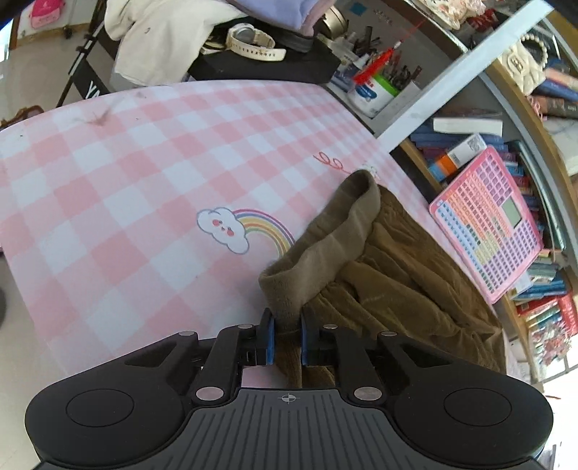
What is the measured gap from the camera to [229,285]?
168 millimetres

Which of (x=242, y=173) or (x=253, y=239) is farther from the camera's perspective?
(x=242, y=173)

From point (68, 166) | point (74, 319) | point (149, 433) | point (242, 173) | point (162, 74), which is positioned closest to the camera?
point (149, 433)

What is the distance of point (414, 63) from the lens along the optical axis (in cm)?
57.7

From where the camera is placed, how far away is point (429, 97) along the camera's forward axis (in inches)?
16.34

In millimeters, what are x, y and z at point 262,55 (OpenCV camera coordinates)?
(-39, -277, 314)

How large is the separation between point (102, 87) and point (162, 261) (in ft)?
2.98

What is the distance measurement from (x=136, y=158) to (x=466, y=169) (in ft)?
1.82

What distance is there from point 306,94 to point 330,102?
0.07m

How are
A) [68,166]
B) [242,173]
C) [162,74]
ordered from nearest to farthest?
[68,166] → [242,173] → [162,74]

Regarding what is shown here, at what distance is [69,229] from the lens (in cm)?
11.8

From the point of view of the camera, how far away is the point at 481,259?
492 millimetres

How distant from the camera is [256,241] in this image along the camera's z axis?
197 mm

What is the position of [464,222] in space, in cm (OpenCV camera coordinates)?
(36.4, -5.7, 47.6)

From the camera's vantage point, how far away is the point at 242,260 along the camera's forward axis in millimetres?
183

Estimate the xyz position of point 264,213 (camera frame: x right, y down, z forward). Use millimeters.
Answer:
(-21, -29, 217)

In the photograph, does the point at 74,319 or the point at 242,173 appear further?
the point at 242,173

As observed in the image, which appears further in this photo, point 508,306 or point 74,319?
point 508,306

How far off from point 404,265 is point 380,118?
17.41 inches

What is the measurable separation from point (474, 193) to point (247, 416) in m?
0.58

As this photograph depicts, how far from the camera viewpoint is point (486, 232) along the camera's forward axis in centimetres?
47.4

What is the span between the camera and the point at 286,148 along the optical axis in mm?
287

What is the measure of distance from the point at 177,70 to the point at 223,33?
4.44 inches
